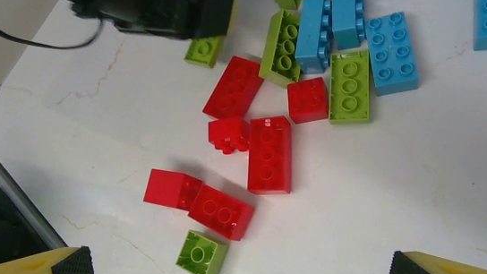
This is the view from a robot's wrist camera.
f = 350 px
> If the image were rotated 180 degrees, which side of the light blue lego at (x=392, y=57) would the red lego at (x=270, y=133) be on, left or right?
right
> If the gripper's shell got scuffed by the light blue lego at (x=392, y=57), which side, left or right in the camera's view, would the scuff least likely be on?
left
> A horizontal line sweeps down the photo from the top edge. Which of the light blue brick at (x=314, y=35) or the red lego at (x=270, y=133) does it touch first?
the light blue brick
